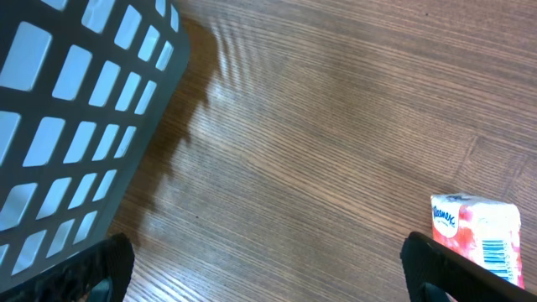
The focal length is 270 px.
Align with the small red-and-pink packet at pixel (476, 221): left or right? Confirmed: right.
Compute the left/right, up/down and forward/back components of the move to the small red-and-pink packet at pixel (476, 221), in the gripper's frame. Go 12.5 centimeters to the right, 3.7 centimeters down and 5.7 centimeters forward.
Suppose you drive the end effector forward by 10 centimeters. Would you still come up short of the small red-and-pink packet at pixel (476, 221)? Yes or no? no
